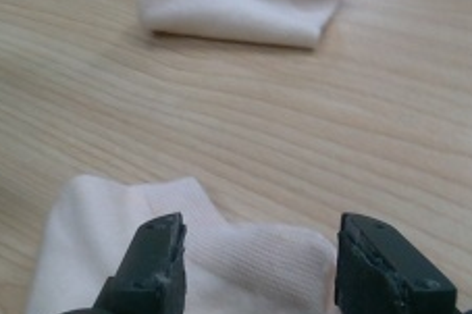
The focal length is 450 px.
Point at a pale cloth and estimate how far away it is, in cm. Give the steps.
Location: (273, 11)
Edges: (140, 12), (333, 12)
Size in the image = 333 - 140 = 193 px
Physical size ≈ 8.8 cm
Distance = focal length · physical size / size in the image = 450 · 8.8 / 193 = 20.5 cm
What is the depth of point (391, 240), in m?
0.086
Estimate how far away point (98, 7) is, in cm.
24.2
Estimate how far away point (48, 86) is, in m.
0.205
